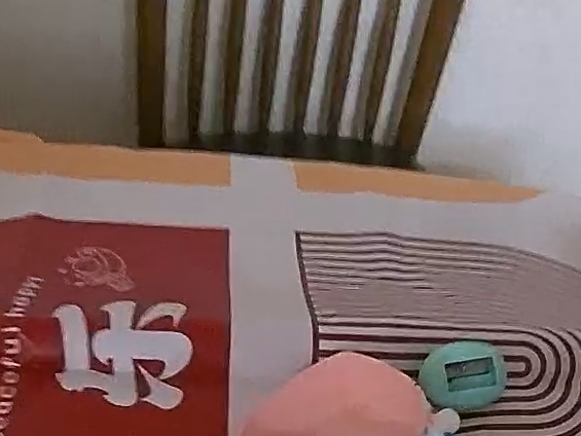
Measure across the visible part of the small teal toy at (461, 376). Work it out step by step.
Actual span ≈ 3.2 cm
Opposite edges: (461, 340), (461, 411)
Span in pixels = 411 − 340 = 71 px
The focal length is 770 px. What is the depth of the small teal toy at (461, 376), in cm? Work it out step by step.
Distance = focal length × actual span / span in pixels = 770 × 3.2 / 71 = 34.7 cm
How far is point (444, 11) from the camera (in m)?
1.006
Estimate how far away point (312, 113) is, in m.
1.130
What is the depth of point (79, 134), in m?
1.102
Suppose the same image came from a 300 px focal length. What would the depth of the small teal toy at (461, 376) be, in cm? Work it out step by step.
Distance = focal length × actual span / span in pixels = 300 × 3.2 / 71 = 13.5 cm
